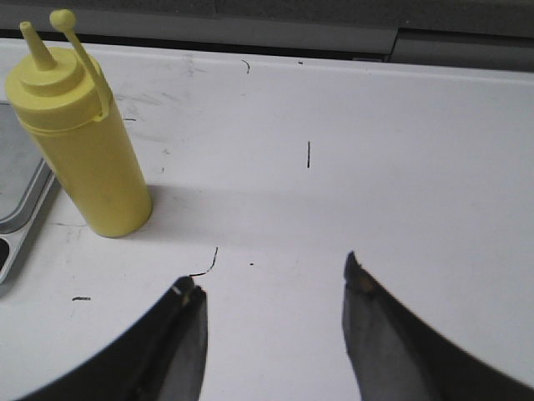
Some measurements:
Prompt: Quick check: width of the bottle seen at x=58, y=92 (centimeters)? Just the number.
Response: 5.9

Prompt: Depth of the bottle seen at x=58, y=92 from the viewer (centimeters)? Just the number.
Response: 25.8

